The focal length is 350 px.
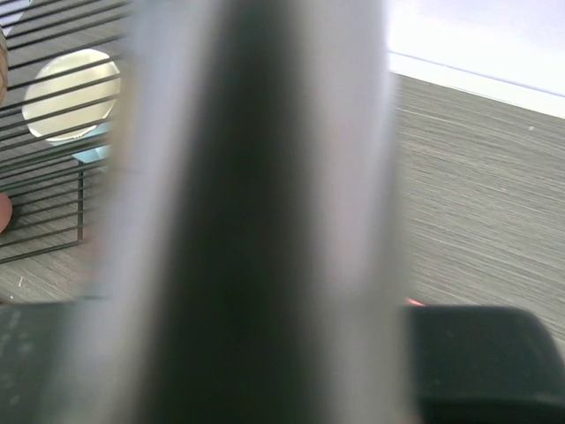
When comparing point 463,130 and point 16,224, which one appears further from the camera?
point 16,224

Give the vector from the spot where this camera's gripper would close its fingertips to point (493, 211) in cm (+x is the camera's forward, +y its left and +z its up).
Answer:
(16.3, -19.4, 1.8)

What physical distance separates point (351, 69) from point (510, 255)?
21.1cm

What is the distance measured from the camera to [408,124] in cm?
34.9

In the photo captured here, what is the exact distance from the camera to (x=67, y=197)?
380 millimetres

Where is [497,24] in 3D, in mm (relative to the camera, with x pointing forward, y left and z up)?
(309, -193, 169)

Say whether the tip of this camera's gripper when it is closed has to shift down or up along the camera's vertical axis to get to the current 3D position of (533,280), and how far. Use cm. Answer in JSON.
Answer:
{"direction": "down", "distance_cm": 4.1}

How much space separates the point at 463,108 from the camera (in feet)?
1.13

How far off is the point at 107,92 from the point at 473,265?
332 millimetres

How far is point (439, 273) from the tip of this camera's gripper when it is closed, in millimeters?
212

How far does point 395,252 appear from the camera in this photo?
1.030ft

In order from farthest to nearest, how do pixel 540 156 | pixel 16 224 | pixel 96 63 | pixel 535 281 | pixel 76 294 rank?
pixel 16 224, pixel 76 294, pixel 540 156, pixel 535 281, pixel 96 63

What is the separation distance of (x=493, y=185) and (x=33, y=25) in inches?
24.43

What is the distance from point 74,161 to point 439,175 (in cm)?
39.3

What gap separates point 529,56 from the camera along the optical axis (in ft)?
1.06

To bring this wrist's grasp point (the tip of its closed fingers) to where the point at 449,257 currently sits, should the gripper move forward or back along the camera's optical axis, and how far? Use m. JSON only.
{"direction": "forward", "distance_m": 0.157}

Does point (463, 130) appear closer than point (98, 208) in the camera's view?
Yes

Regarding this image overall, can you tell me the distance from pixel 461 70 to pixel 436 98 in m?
0.05

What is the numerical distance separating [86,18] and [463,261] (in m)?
0.55

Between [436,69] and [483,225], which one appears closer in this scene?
[483,225]

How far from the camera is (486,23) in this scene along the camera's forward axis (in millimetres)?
313

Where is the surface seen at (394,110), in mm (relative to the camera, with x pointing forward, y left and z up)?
(356, -114, 104)

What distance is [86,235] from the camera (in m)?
0.36

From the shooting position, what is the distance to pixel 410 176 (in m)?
0.33

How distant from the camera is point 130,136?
184 mm

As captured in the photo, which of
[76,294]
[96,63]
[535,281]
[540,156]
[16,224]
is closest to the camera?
[96,63]

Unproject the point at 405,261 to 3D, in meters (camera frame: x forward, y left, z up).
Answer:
(0.311, -0.110, -0.045)
